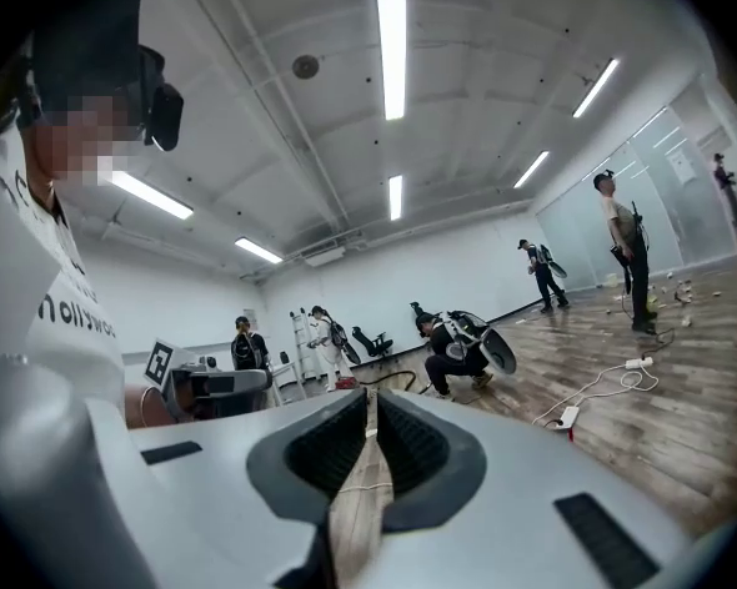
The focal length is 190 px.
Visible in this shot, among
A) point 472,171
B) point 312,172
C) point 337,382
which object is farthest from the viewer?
point 472,171

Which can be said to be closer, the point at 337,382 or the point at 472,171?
the point at 337,382

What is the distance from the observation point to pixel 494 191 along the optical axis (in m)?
3.72

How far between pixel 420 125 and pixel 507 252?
377.6cm

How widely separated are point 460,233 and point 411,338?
298.0 cm

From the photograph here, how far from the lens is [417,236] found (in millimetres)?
4648

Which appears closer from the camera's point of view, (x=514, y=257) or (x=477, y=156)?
(x=477, y=156)

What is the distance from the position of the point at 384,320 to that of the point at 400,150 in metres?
3.56

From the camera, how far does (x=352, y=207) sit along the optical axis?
4043 mm

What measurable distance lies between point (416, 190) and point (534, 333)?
3.88m

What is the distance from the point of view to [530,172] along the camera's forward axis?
9.193 feet

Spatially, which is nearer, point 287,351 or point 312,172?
point 312,172

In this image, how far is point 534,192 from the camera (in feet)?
12.44

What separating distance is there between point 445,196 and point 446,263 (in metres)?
1.76

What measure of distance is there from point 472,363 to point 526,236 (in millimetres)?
4954

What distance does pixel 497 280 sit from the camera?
13.900 ft

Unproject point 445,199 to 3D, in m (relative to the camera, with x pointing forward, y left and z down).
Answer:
(3.719, -1.667, -2.096)

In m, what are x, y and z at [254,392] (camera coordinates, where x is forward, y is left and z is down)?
(0.171, 0.122, 0.104)

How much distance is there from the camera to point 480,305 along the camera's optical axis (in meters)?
4.22

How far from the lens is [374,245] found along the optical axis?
4.45 metres

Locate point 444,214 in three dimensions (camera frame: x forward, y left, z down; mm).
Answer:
(4193, -1815, -1954)

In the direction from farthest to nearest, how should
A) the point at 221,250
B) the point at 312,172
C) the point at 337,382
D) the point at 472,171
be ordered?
the point at 472,171, the point at 221,250, the point at 312,172, the point at 337,382

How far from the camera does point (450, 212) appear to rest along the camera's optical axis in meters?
4.17
